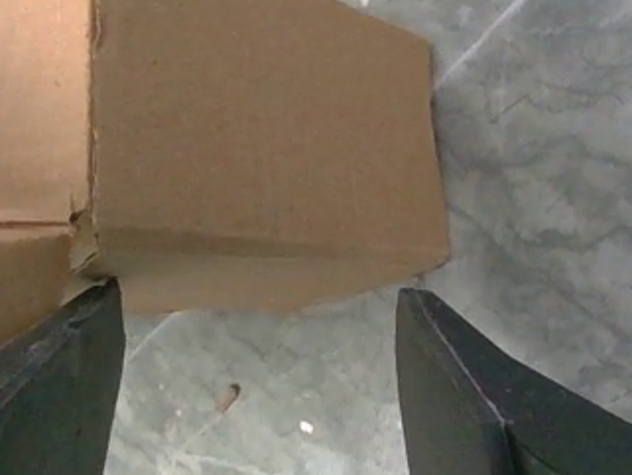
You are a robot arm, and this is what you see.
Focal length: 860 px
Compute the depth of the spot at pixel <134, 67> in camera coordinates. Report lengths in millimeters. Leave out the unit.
135
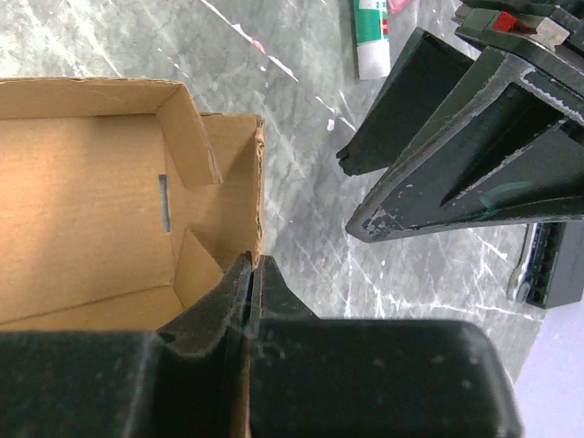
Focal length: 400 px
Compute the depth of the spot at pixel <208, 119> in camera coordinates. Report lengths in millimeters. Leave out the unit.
171
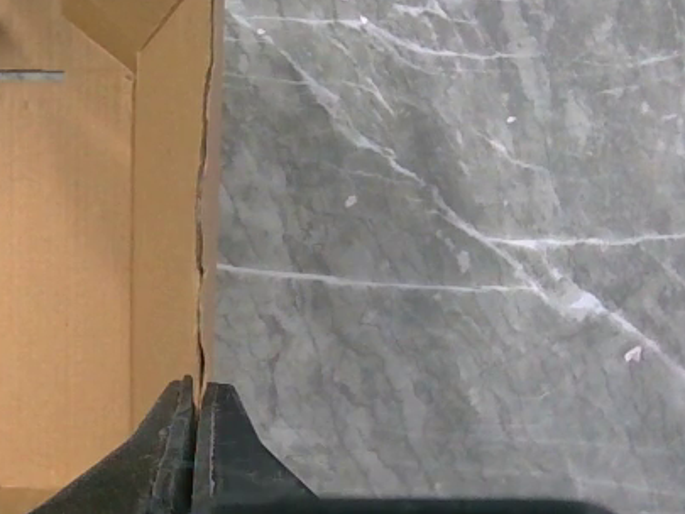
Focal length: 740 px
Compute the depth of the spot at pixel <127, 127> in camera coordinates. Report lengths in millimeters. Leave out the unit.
296
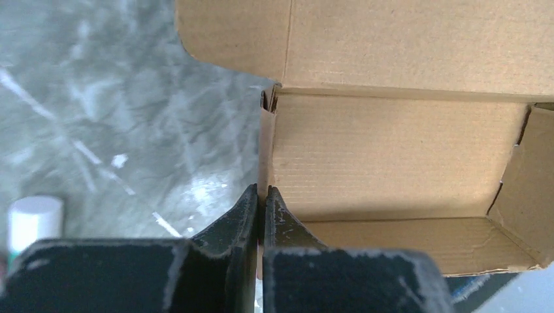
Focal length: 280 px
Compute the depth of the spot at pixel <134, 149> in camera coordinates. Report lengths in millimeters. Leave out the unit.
155
